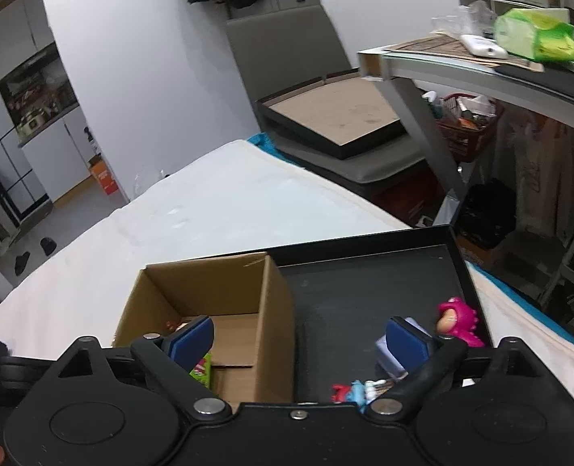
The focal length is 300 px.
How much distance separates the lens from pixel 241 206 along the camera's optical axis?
52.7 centimetres

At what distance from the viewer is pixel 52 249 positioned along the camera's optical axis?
1605 millimetres

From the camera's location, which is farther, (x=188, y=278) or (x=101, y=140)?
(x=101, y=140)

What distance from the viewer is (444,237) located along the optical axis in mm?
338

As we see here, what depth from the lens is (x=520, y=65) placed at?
0.673ft

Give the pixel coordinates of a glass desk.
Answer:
[492, 70]

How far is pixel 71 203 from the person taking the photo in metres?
2.13

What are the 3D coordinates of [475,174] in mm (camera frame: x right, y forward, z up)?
(455, 622, 147)

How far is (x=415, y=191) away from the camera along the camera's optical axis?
2.294 ft

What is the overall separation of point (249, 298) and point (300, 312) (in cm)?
6.2

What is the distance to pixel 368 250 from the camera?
360 millimetres

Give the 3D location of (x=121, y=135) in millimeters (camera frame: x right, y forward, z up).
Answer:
(-855, 1327, 510)

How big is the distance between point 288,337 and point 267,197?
30.5 centimetres

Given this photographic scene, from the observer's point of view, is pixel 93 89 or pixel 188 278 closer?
pixel 188 278

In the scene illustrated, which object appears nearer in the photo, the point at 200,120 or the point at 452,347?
the point at 452,347

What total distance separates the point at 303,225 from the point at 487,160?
0.56 meters

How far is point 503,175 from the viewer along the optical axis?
65.2cm

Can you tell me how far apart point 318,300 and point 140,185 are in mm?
1367
